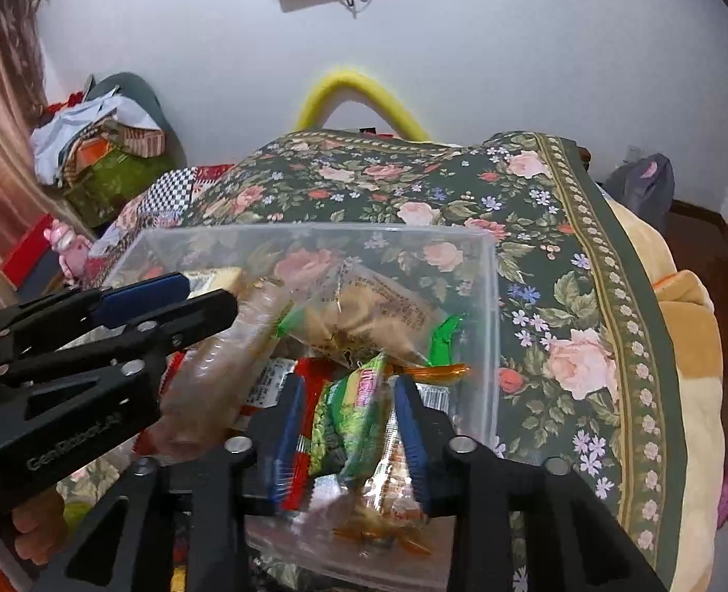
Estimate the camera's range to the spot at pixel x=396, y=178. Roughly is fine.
42 centimeters.
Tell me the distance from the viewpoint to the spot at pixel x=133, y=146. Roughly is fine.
106 centimeters.
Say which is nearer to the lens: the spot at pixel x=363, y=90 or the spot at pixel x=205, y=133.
The spot at pixel x=363, y=90.
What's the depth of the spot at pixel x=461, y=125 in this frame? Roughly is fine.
112 centimeters.
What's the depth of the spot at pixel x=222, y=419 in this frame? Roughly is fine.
15 centimeters.
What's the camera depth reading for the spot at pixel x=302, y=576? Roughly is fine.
12 centimeters.
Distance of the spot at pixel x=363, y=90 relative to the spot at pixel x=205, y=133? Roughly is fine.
78 centimeters.
